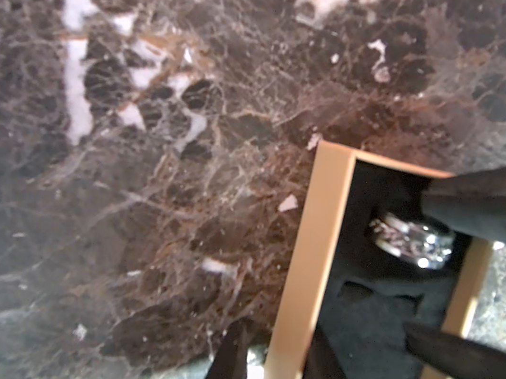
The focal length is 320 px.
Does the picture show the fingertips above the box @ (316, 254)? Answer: No.
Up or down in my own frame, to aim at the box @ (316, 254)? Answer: Up.
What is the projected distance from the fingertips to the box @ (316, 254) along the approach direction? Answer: About 0.2 inches.
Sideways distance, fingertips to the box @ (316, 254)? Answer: Right: 0.5 inches.
